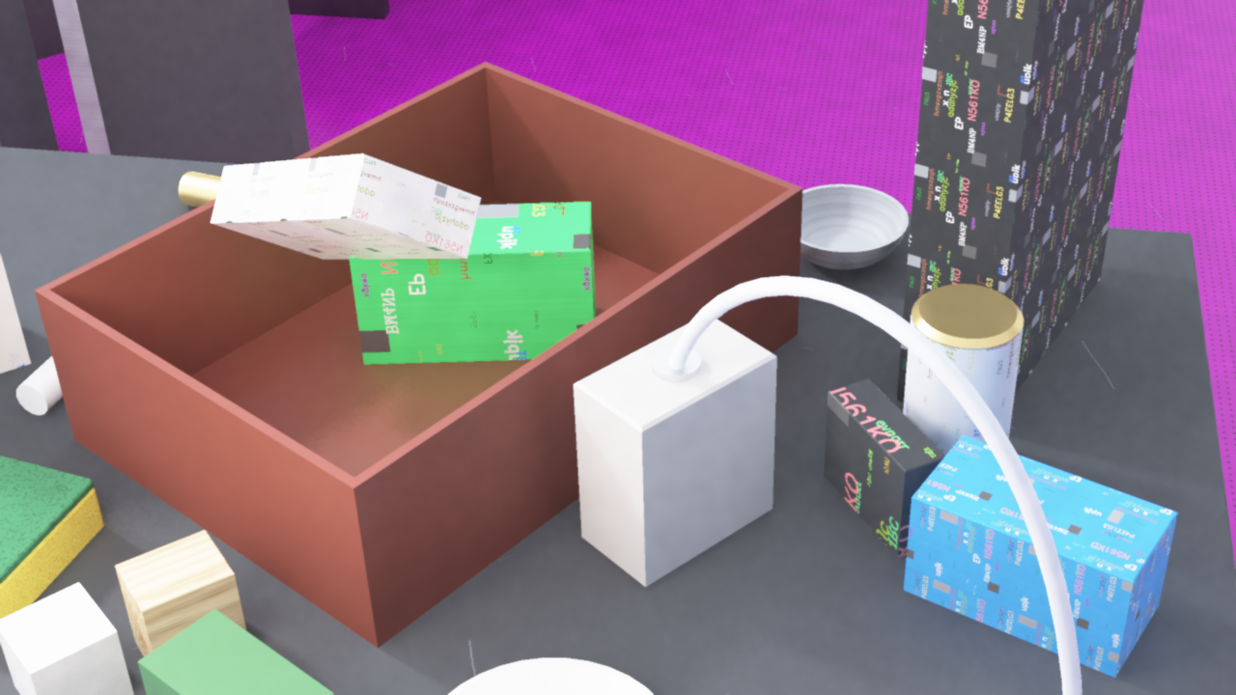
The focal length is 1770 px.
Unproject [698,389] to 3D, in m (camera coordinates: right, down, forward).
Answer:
(0.046, 0.024, 1.006)

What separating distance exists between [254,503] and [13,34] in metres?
1.72

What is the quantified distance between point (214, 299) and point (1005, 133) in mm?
545

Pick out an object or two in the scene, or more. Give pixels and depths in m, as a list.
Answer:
- box (999,565): 0.986 m

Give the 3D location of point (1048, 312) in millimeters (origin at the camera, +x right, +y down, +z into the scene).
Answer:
(291, -24, 1199)

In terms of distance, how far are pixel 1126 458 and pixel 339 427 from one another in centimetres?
51.3

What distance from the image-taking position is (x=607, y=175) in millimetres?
1303

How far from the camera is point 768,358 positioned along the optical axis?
102.9 centimetres

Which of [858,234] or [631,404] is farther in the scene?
[858,234]

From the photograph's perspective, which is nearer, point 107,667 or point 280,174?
point 107,667

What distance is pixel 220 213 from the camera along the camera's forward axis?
3.799 feet

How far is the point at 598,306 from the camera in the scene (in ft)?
4.21

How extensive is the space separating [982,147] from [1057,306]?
0.21 metres

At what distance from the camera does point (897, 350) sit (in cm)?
123.5

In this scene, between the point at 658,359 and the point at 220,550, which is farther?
the point at 220,550

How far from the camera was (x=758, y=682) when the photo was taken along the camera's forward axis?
986 mm

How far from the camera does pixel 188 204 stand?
1414mm

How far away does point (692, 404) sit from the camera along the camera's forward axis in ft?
3.28
